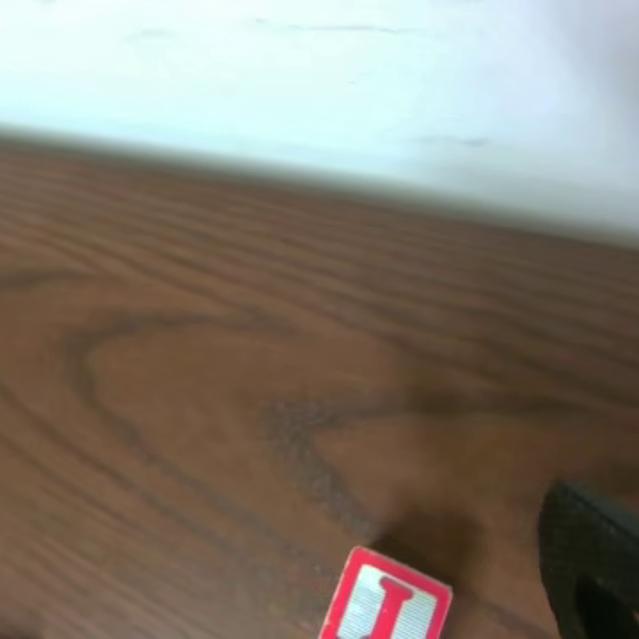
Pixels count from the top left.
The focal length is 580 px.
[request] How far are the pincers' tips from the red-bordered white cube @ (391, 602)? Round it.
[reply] 9 centimeters.
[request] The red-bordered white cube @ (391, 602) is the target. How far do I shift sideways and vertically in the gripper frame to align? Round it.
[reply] Right by 4 centimeters, down by 7 centimeters.
